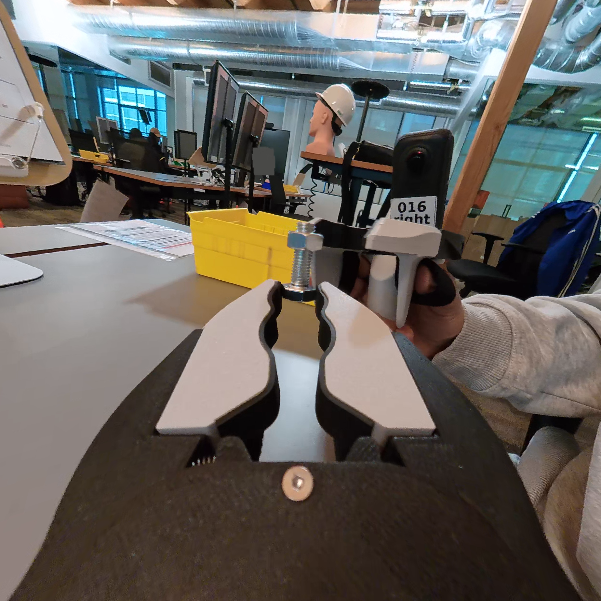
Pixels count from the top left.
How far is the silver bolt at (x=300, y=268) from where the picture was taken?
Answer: 12.6 cm
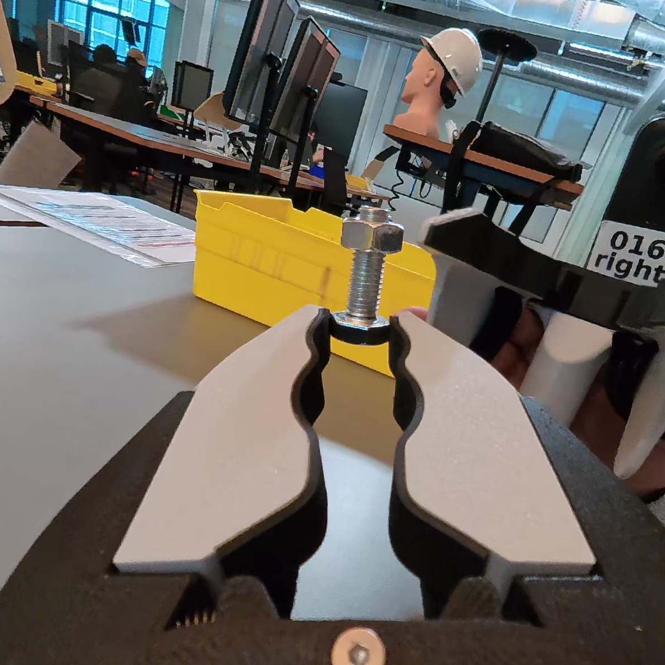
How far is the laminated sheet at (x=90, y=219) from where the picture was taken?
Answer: 63.4 cm
